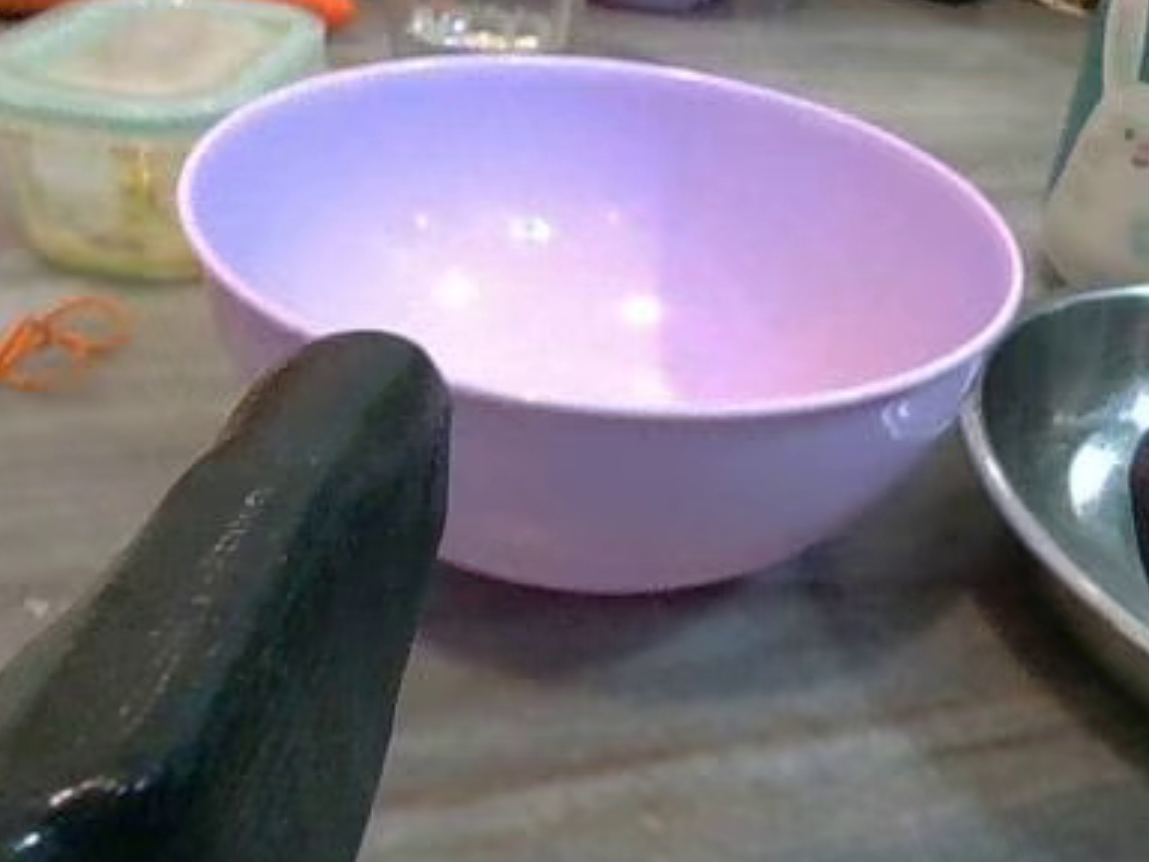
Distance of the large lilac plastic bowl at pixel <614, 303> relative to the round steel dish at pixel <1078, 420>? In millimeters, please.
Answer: ~101 mm
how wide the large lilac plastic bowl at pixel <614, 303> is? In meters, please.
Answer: ~0.120 m
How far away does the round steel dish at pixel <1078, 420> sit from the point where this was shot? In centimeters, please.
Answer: ~25.4 cm
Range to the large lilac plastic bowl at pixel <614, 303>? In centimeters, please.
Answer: ~26.2 cm
